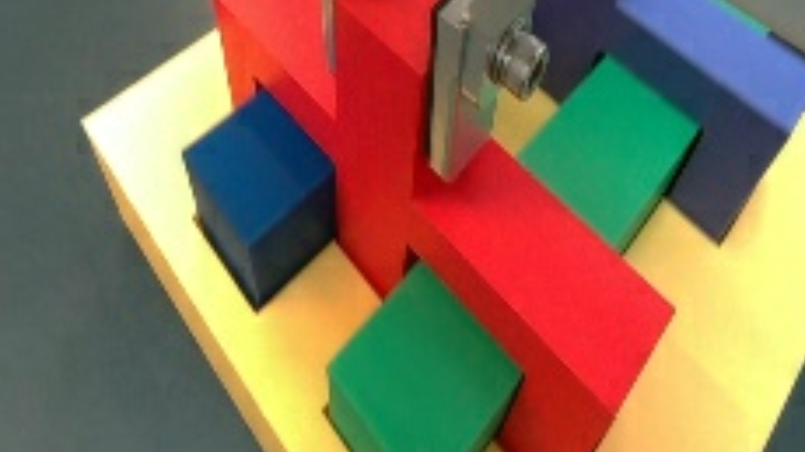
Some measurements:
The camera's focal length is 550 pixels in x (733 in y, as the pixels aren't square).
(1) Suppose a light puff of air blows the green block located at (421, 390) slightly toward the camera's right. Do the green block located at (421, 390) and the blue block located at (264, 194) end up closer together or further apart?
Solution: further apart
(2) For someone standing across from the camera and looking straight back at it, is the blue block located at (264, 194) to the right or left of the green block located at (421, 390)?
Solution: right
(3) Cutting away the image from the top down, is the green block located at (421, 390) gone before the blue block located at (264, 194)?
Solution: no
